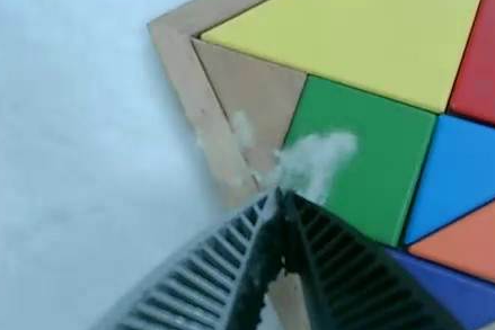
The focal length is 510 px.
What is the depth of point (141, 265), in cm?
14.1
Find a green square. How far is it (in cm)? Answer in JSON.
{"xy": [363, 155], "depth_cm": 13.1}
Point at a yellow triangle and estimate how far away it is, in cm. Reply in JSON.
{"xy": [391, 15], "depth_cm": 13.6}
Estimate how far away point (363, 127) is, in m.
0.132
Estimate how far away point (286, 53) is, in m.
0.138
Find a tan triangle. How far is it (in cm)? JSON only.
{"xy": [250, 95], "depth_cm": 13.8}
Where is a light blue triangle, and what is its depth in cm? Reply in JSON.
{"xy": [476, 172], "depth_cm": 12.7}
